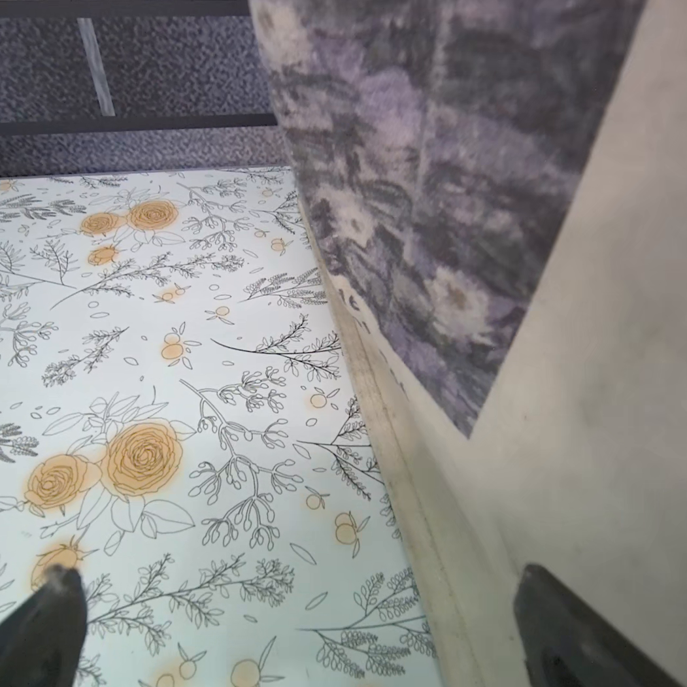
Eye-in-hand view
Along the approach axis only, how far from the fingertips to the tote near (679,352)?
Around 0.6 cm to go.
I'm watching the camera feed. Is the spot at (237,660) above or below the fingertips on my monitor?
In the image, the spot at (237,660) is below the fingertips.
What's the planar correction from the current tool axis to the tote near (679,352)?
Go 6.7 cm to the right and 5.2 cm up.
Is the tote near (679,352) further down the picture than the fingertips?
No.
